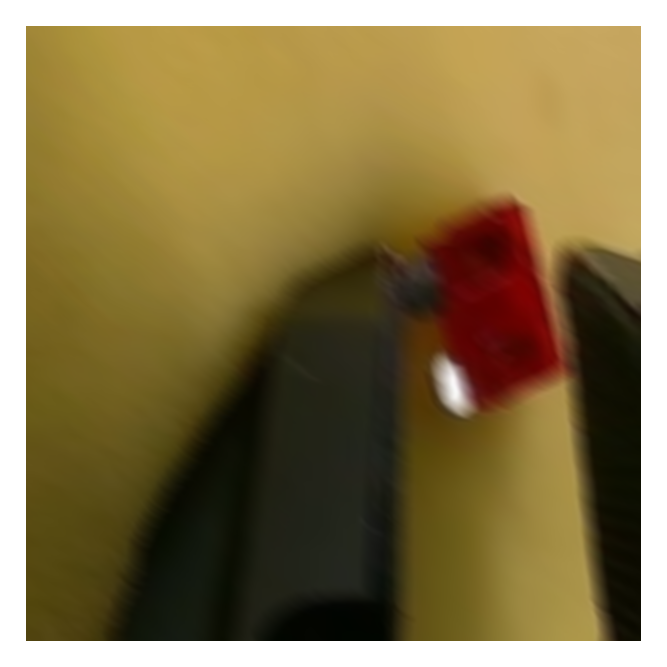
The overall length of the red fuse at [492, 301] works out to 0.7in.
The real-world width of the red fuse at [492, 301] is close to 0.4in.
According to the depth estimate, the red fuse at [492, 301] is 3.9in from the camera.
